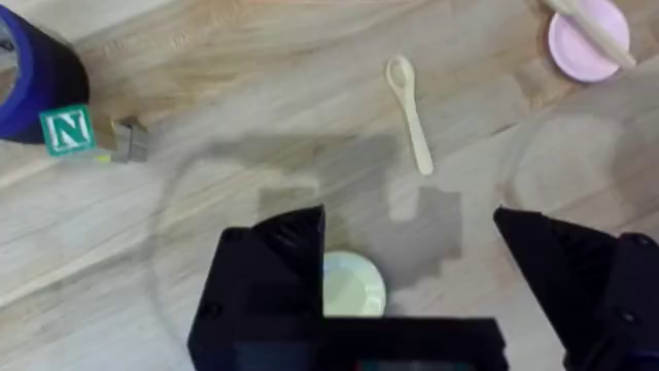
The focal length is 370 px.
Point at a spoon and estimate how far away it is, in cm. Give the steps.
Pixel: (399, 72)
Opposite edges: (394, 56), (432, 171)
Size in the image = √((432 - 394)² + (171 - 56)²) = 121 px
Physical size ≈ 11.2 cm
Distance from the camera = focal length · physical size / size in the image = 370 · 11.2 / 121 = 34.2 cm
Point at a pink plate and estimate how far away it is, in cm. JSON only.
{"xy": [582, 62], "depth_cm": 35.9}
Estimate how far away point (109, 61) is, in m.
0.33
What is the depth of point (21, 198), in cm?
32.5
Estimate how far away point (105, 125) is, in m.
0.26
